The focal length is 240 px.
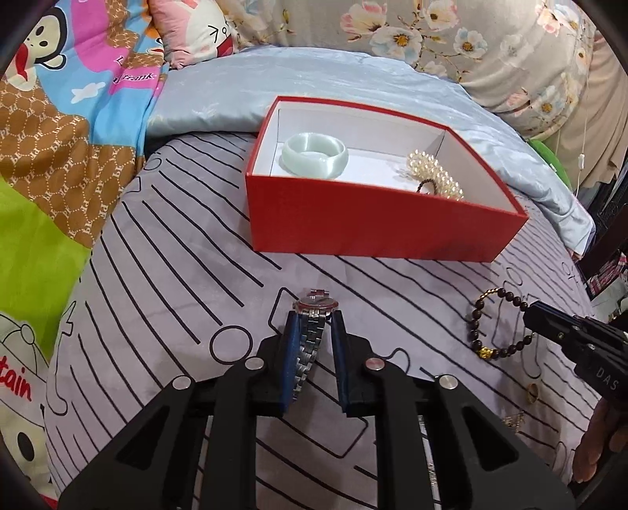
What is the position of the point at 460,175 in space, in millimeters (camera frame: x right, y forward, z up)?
(179, 246, 98)

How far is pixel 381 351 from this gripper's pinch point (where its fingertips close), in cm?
5.0

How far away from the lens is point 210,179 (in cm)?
21.6

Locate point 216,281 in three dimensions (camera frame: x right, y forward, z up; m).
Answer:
(-0.066, 0.153, -0.018)

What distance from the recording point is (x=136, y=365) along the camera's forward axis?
10.6 cm

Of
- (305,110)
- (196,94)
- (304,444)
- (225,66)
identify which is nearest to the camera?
(304,444)

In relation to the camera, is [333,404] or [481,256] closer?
[333,404]

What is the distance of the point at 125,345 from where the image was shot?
4.38 inches

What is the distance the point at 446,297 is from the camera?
0.166 meters

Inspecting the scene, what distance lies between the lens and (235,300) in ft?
0.485

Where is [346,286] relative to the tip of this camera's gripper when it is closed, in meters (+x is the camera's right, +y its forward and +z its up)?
(0.023, 0.034, 0.013)

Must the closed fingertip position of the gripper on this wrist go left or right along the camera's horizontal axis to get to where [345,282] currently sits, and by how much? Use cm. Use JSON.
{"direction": "right", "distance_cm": 2.3}

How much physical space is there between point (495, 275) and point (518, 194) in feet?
0.889

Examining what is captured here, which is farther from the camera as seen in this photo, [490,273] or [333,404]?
[490,273]

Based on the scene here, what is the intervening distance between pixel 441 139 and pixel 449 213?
0.659ft

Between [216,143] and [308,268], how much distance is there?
0.208m

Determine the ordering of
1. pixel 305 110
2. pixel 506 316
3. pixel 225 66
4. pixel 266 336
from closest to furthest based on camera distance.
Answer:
1. pixel 266 336
2. pixel 506 316
3. pixel 305 110
4. pixel 225 66

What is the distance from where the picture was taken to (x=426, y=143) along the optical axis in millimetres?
280

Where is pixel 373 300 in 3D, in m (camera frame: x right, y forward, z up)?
(0.041, 0.160, -0.031)

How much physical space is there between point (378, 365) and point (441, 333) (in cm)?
10.4

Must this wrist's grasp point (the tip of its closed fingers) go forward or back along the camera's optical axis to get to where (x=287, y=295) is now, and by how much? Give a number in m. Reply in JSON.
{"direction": "forward", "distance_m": 0.025}

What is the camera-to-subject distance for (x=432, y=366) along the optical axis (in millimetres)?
134

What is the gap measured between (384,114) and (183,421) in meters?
0.324

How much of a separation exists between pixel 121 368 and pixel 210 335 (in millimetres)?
68

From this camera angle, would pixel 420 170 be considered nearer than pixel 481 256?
No

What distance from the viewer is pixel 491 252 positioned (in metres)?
0.184

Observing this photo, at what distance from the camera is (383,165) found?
0.899 ft
